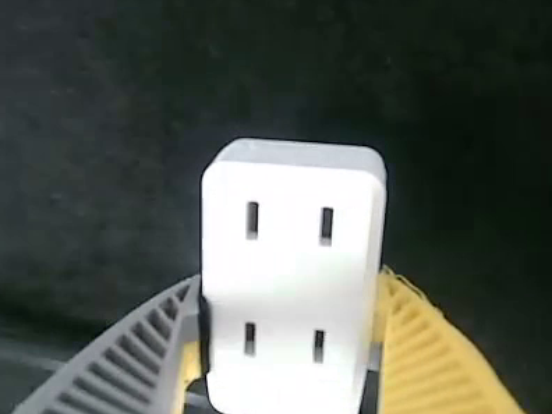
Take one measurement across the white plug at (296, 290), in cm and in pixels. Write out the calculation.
Real size ≈ 3.0 cm
Edges: (202, 283), (374, 296)
Size in the image = sqrt((374 - 202)^2 + (296 - 283)^2) = 172 px
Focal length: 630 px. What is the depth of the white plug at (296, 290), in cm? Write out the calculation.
Depth = focal length * real size / size in the image = 630 * 3.0 / 172 = 11.0 cm
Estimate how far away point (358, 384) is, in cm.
11.5
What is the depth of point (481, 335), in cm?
13.7
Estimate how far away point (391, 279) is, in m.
0.12
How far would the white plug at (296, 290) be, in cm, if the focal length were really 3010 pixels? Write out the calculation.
Depth = focal length * real size / size in the image = 3010 * 3.0 / 172 = 52.5 cm
